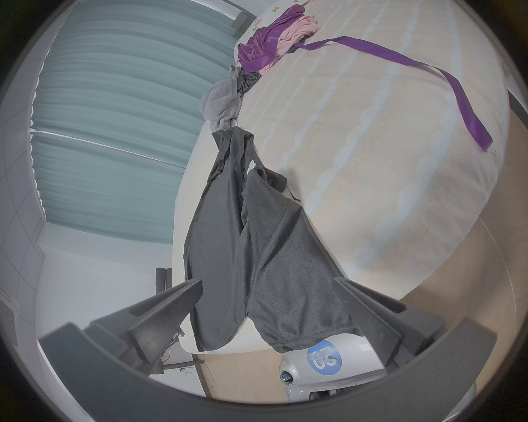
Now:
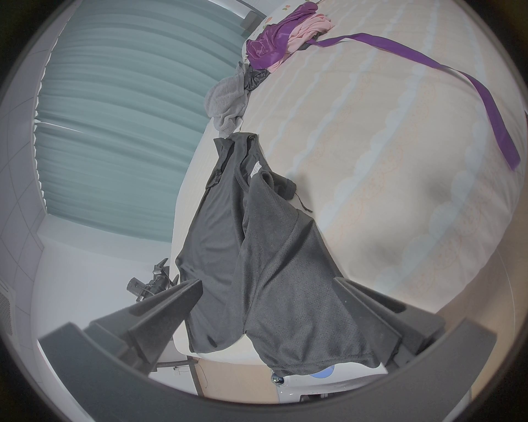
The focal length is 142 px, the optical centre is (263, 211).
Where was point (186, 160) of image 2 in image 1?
[183, 162]
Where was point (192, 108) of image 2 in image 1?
[187, 110]
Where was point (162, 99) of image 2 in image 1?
[157, 102]
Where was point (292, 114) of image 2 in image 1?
[281, 116]
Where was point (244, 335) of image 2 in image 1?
[247, 318]
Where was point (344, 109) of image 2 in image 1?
[325, 110]
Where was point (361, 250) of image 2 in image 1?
[341, 229]
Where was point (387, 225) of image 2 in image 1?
[361, 207]
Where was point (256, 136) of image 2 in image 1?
[251, 135]
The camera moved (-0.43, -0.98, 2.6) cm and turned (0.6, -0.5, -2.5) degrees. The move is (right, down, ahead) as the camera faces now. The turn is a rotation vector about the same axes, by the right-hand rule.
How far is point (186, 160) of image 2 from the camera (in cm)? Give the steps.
Match in image 1: (183, 162)
Lens distortion: too large to triangulate
Depth by eye ≈ 151.9 cm
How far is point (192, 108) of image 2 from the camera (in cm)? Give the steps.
Match in image 1: (187, 110)
Lens distortion: too large to triangulate
Depth by eye ≈ 116.2 cm
